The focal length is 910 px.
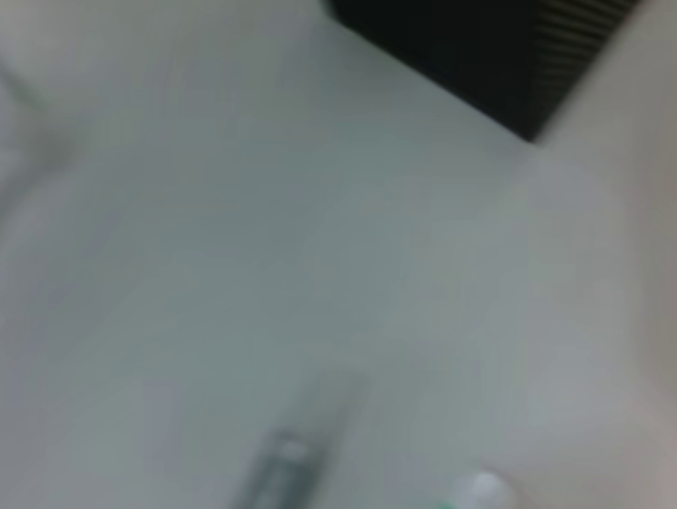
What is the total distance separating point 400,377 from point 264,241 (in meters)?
0.054

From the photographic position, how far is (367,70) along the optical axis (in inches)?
10.23

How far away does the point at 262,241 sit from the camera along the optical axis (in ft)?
0.825

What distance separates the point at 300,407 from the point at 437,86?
0.096 meters

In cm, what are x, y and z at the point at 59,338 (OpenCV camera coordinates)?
(-7.7, 2.3, 25.5)

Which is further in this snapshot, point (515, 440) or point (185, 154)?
point (185, 154)

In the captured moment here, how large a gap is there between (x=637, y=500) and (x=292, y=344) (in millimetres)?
93

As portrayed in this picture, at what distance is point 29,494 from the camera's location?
243 mm

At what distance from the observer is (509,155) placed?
24.5 centimetres

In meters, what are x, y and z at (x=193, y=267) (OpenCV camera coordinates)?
(-0.040, 0.004, 0.253)

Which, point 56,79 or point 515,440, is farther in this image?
point 56,79

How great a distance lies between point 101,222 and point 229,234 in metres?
0.038

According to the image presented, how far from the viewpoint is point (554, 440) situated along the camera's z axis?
0.223 meters

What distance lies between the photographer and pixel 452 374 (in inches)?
9.12

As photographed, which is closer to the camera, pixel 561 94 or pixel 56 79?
pixel 561 94

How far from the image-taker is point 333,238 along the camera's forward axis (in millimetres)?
248

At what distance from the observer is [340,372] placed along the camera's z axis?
23.7 centimetres

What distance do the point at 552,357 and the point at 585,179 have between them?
4.8cm

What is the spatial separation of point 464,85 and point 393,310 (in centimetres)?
6.3

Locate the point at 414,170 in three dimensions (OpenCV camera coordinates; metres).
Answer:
(0.021, -0.023, 0.249)

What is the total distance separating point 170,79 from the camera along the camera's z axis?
27.1 cm
